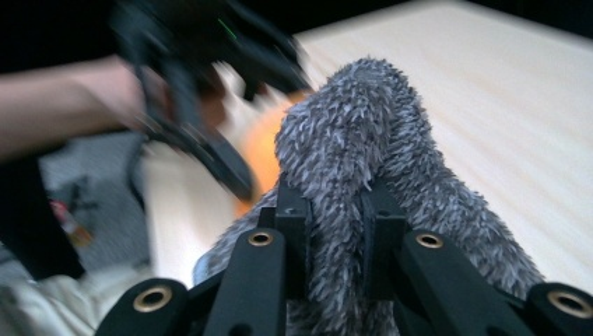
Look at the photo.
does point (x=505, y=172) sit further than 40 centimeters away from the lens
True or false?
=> False
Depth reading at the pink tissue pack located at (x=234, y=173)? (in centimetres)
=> No pink tissue pack visible
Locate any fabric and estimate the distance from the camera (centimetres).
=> (x=362, y=126), 8.4 centimeters
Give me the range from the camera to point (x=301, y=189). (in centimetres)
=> About 8.4 centimeters
